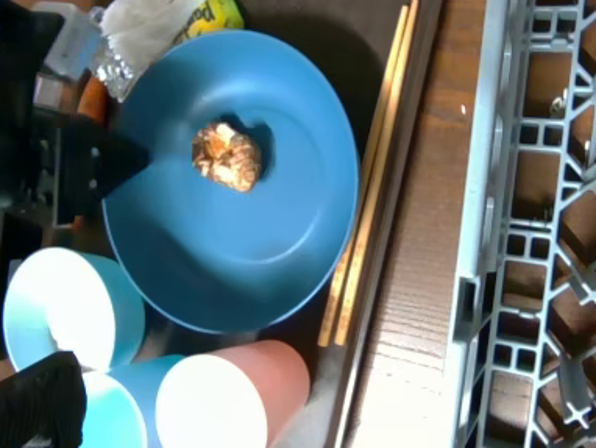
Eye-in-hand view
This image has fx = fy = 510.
If the camera turned away from the white tissue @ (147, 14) by mistake, from which edge of the view would the white tissue leave, left or right?
left

To lose sight of the white tissue as quickly as possible by panning, which way should the camera go, left or right?
right

